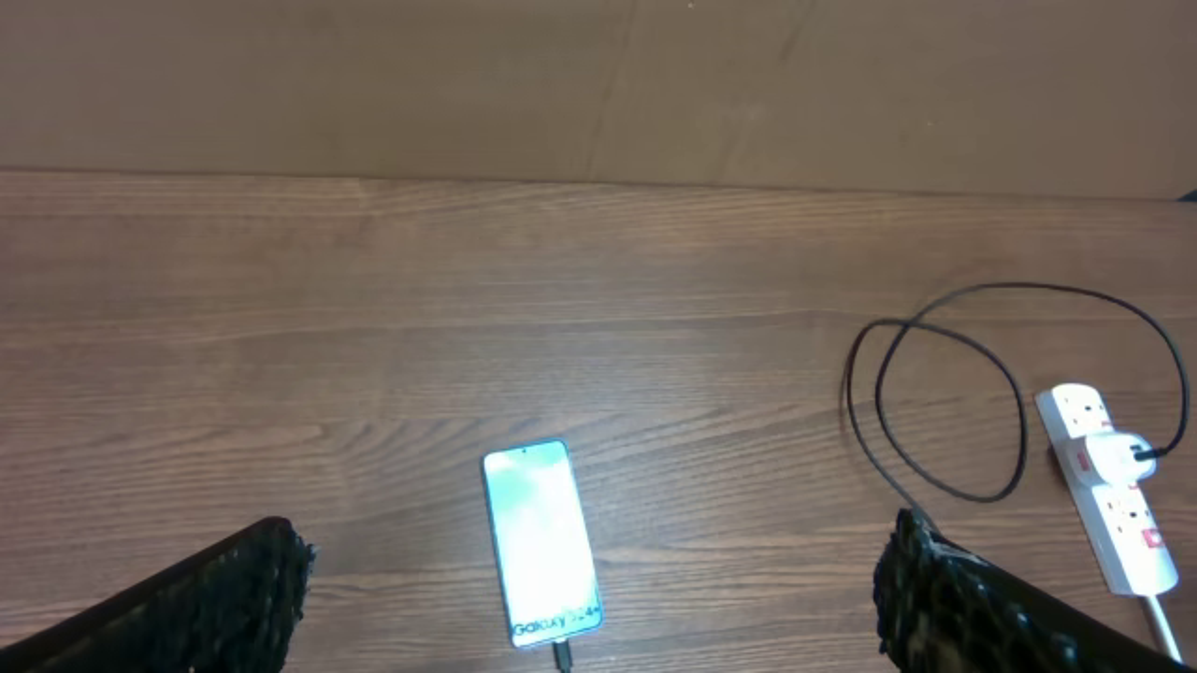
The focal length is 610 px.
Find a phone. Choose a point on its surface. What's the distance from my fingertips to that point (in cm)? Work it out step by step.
Where the fingertips would meet: pixel (594, 553), depth ≈ 9.5 cm
Phone: pixel (543, 543), depth ≈ 50.9 cm
Forward = object depth - fingertip depth = 50.9 - 9.5 = 41.4 cm
Right of the fingertips ≈ -4.7 cm
Down from the fingertips ≈ 13.8 cm
Total distance = √(forward² + right² + down²) = √(41.4² + (-4.7)² + 13.8²) = 43.9 cm
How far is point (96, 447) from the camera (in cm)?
48.4
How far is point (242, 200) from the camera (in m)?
0.585
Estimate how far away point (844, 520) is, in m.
0.570
